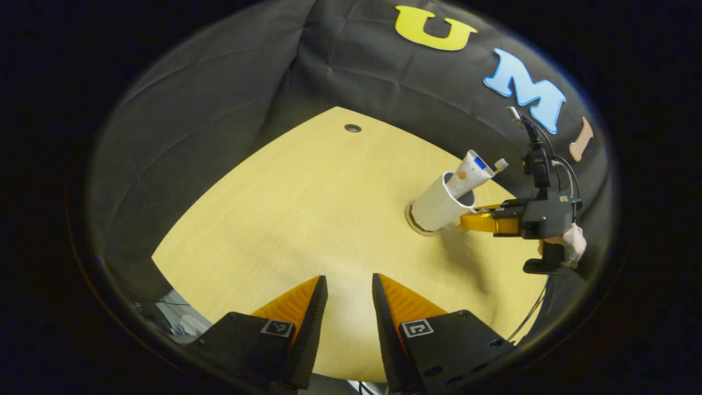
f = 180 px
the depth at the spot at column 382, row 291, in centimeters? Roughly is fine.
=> That's 11 centimeters.
